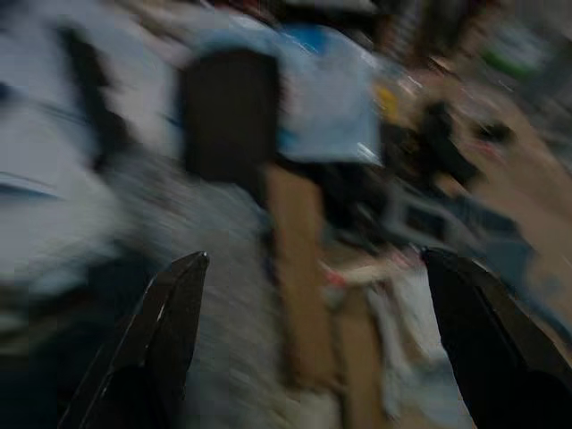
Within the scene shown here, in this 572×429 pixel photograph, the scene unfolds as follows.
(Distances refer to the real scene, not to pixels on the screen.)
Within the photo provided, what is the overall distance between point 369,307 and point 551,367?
15.4cm

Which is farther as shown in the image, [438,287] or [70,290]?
[70,290]

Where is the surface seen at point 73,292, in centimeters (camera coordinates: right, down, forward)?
(-9.4, 3.7, 15.8)

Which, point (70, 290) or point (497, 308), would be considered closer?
point (497, 308)

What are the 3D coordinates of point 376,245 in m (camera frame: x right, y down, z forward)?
(0.065, 0.026, 0.257)

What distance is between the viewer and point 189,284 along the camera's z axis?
0.299 ft

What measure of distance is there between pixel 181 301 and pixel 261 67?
24.3cm

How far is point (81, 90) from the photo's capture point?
0.225 meters

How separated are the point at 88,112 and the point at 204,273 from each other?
0.539 feet

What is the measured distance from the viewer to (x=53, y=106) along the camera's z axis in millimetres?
206

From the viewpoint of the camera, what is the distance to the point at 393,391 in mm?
184

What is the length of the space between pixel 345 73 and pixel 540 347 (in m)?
0.250

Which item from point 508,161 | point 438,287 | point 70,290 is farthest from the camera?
point 508,161

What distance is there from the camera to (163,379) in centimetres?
7.0

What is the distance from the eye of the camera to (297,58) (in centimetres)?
30.0

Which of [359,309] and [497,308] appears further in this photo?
[359,309]

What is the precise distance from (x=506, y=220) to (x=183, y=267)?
1.133ft

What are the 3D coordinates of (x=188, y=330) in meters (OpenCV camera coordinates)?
(-0.024, 0.030, 0.088)

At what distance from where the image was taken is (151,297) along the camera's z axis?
0.257ft

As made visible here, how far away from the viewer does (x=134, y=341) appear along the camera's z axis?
0.067 metres

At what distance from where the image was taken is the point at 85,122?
0.208m

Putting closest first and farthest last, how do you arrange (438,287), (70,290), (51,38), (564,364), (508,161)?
(564,364), (438,287), (70,290), (51,38), (508,161)
